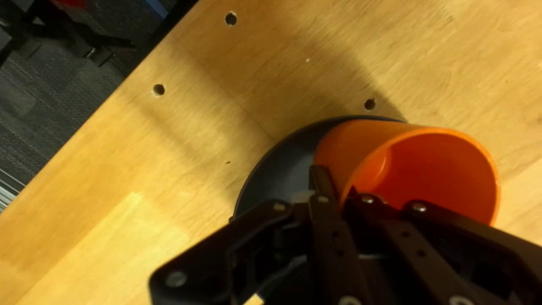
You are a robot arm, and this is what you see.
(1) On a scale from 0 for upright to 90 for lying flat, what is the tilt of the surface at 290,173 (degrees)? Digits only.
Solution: 60
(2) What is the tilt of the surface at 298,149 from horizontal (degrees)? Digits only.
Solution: 44
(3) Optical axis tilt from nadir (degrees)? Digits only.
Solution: 17
